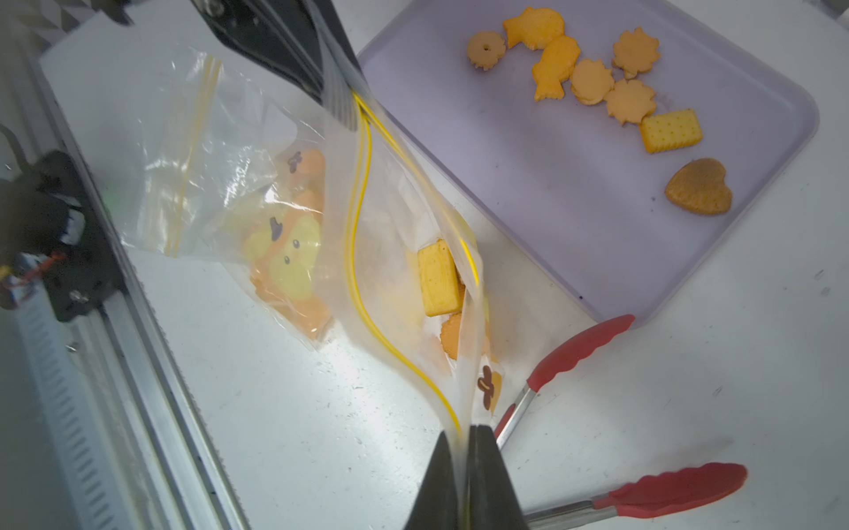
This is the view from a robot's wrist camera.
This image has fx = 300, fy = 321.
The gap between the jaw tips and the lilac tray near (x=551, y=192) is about 24.6 centimetres.
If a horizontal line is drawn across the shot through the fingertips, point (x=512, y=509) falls below it.
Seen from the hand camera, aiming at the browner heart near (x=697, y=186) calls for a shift up.
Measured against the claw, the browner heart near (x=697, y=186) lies right.
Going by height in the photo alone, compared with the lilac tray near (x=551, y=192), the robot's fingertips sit lower.
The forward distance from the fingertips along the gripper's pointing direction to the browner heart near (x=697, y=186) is 19.8 centimetres.
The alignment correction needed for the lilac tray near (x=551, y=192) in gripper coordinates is 10.1 centimetres right and 2.6 centimetres up.
